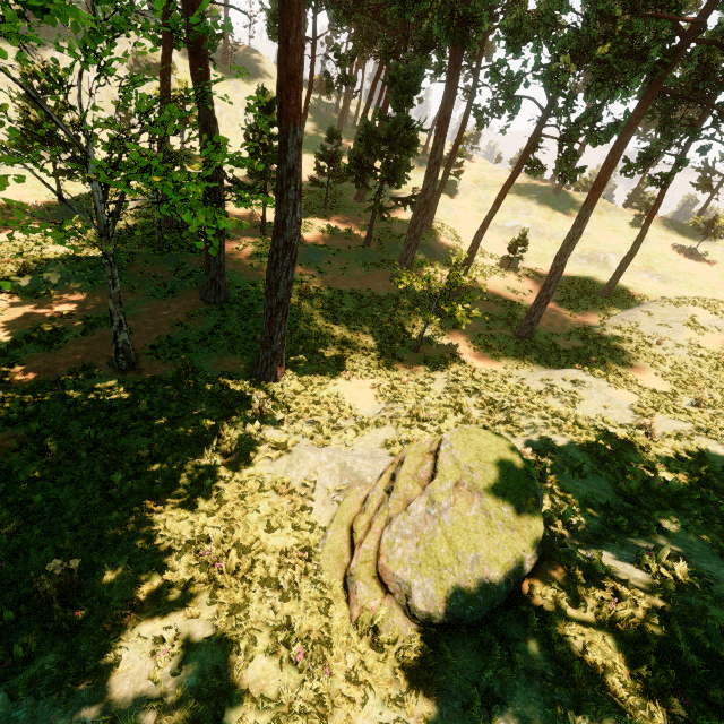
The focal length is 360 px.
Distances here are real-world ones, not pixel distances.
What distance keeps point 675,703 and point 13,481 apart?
12582mm

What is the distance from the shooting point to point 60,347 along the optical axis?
13.8 m

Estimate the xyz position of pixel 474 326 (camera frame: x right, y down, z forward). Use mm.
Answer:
(7006, -2218, 22531)

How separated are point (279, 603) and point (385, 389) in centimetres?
1019

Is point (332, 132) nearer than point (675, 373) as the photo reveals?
No

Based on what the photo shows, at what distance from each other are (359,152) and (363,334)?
45.1 ft

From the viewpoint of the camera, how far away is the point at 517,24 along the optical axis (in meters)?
16.1

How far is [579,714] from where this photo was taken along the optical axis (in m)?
4.32

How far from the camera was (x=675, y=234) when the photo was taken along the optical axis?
48812mm

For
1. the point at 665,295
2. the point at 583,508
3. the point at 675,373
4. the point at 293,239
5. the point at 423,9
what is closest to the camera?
the point at 583,508

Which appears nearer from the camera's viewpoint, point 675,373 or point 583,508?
point 583,508

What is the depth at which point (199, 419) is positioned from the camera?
35.1 feet

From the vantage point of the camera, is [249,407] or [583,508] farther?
[249,407]

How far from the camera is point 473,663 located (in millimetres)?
5098

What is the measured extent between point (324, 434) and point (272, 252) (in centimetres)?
620

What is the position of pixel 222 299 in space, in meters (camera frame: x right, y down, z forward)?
(-7.06, -3.17, 18.30)

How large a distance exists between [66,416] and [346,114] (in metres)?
68.3

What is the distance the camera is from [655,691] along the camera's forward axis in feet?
14.4

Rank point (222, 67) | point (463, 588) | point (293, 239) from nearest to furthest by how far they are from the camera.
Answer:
point (463, 588)
point (293, 239)
point (222, 67)

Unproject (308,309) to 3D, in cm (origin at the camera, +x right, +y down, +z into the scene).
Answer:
(-295, -288, 1984)

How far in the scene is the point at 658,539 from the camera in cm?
756

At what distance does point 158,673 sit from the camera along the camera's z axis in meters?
4.98

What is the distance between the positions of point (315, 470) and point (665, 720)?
21.4ft
